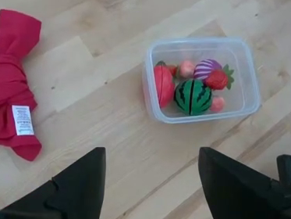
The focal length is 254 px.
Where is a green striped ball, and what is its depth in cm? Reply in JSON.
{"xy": [192, 97], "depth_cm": 38.9}
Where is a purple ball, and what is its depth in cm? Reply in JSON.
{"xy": [207, 67], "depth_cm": 42.4}
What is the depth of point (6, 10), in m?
0.348
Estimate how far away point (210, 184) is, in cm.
9.3
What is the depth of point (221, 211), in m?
0.086
